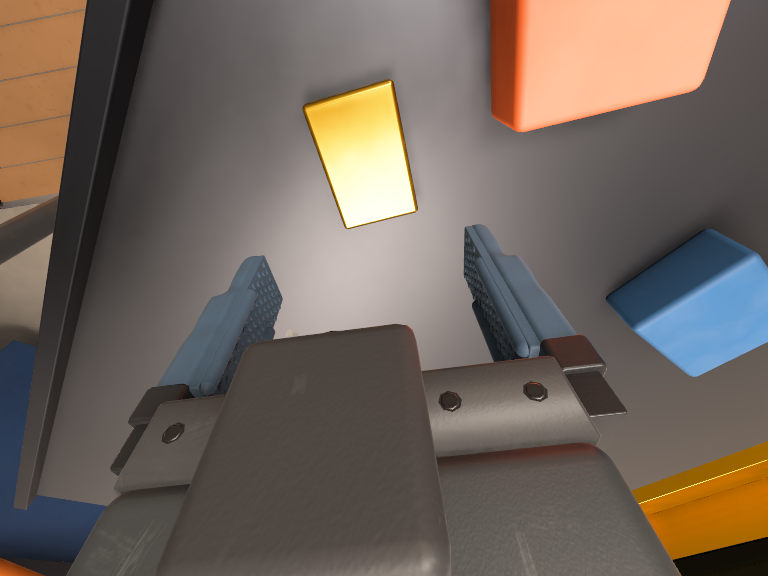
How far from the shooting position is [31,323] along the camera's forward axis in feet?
4.633

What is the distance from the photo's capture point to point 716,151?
0.783ft

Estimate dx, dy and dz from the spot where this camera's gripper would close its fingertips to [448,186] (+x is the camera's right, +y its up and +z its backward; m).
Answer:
(0.058, 0.067, -0.088)

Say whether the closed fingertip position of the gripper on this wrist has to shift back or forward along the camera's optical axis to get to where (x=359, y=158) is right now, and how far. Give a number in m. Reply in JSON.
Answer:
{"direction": "forward", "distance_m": 0.061}

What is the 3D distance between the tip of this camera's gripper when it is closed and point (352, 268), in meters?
0.133

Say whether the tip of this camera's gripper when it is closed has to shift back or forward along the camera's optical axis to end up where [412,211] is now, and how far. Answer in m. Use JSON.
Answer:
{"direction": "forward", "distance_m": 0.087}

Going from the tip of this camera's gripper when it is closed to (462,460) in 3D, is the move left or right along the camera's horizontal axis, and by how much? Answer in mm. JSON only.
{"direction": "right", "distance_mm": 22}

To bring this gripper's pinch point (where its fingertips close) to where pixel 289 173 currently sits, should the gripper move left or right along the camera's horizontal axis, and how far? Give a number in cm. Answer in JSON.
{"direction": "left", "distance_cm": 6.2}

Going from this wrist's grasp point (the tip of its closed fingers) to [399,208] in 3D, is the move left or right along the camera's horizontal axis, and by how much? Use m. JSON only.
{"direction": "right", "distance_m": 0.020}

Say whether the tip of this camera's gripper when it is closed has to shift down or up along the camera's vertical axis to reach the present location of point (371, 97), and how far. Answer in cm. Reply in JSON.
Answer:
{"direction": "up", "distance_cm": 10.7}

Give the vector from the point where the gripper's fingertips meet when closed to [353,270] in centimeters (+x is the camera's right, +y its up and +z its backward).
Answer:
(-2.0, 0.4, -13.2)

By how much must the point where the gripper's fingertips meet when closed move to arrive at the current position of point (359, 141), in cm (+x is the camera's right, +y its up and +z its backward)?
(-0.8, 8.7, -5.4)

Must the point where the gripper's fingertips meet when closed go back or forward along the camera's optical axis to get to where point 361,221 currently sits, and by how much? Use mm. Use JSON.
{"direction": "forward", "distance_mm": 90}

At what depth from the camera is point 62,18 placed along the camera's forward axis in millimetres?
701

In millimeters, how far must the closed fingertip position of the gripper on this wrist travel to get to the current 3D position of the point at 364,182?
97

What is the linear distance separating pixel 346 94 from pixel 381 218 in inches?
3.37

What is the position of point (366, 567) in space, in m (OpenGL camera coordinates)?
(-0.002, -0.027, -0.031)

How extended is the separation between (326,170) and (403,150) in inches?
2.18

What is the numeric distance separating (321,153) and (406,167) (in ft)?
0.195

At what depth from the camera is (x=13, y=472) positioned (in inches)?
43.18
